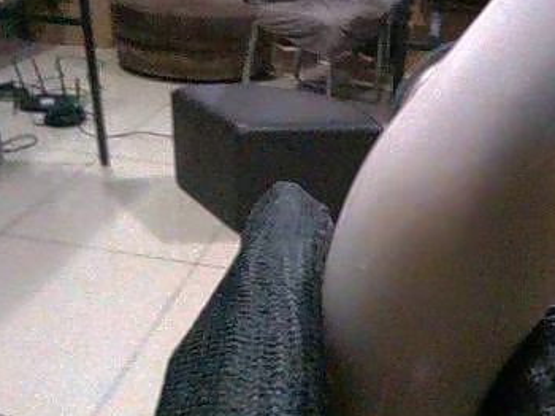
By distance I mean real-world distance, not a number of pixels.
> How far is the spot at (283,335) to the spot at (413,164)?
0.021 m
> is the camera less than 0.1 m away from the spot at (355,372)
yep
> How far from the camera would you say the spot at (413,164) is?
0.060 m
> Checking: how far is the spot at (375,177) from my camera right now?
0.064 m
